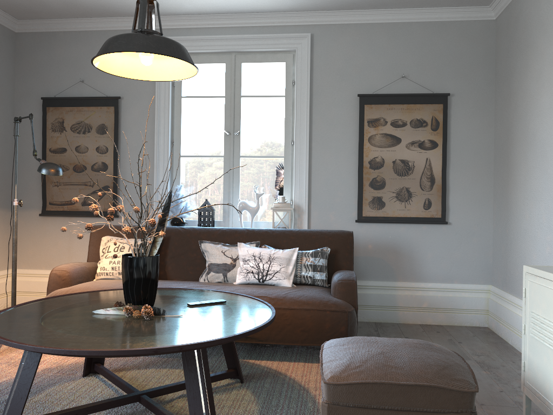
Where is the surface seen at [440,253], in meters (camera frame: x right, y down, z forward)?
(1.43, 0.43, 4.19)

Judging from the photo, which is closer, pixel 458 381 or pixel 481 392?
pixel 458 381

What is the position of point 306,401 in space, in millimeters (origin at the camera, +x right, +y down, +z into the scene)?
(153, 1006, 2449)

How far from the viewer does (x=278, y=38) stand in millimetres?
4340

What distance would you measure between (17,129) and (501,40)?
3895 mm

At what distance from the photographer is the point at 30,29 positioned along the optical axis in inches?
182

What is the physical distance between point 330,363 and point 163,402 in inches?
40.8

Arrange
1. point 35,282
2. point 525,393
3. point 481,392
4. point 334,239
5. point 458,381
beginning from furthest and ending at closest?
point 35,282
point 334,239
point 481,392
point 525,393
point 458,381

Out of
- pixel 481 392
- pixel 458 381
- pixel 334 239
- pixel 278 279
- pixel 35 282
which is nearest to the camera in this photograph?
pixel 458 381

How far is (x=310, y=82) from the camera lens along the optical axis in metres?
4.33

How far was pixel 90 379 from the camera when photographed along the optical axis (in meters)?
2.68

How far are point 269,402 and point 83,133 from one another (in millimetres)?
3229

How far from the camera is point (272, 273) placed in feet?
11.1

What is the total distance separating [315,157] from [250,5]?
1.43 m

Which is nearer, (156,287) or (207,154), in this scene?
(156,287)

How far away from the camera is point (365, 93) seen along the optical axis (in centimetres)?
427

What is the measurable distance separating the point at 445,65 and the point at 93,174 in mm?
3359

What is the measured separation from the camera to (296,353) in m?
3.23

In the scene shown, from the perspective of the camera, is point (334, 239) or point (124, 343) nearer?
point (124, 343)

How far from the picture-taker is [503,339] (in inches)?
147

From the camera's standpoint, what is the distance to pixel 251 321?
2.14 metres

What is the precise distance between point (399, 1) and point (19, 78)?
3.62 meters

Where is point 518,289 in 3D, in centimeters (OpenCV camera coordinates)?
(180, 63, 355)
